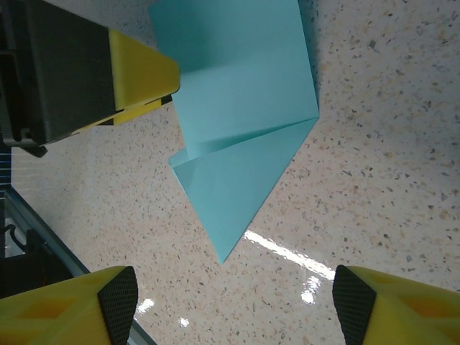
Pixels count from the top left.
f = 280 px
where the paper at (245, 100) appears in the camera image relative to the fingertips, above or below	above
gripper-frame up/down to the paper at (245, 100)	3.6cm up
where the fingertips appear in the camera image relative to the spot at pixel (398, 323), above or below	above
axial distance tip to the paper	11.3cm
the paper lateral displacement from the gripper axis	0.7cm right
